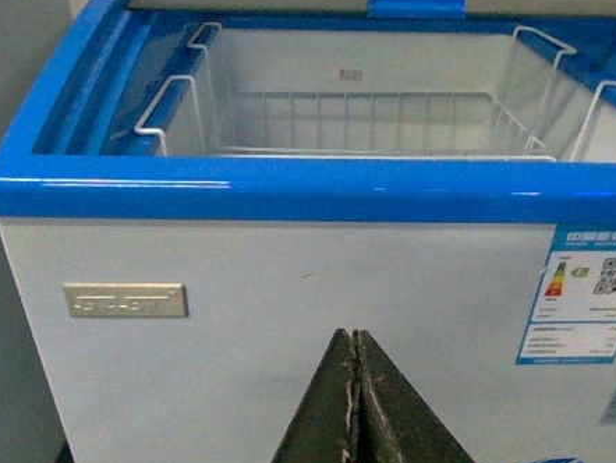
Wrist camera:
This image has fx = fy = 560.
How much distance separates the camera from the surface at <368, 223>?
28.4 centimetres
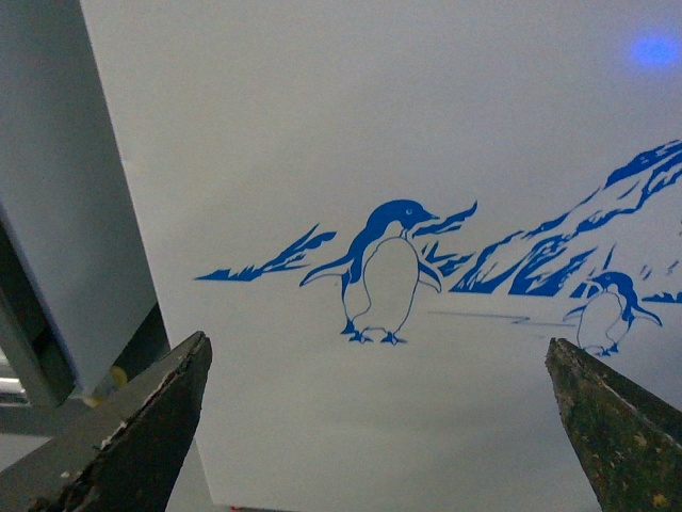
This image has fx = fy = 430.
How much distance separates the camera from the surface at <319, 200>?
26.8 centimetres
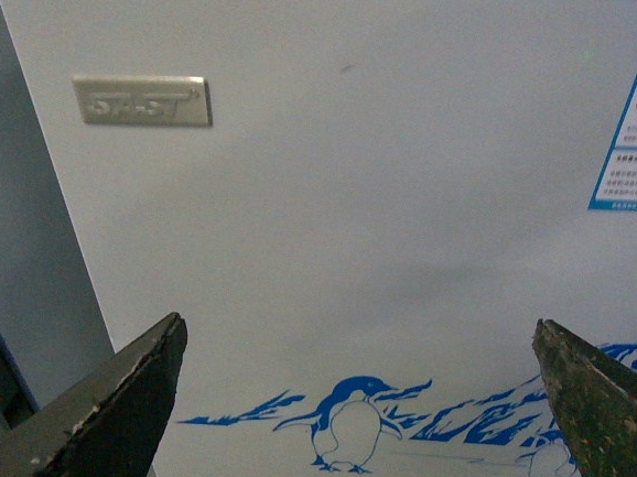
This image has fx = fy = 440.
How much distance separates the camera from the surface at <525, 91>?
22.7 centimetres
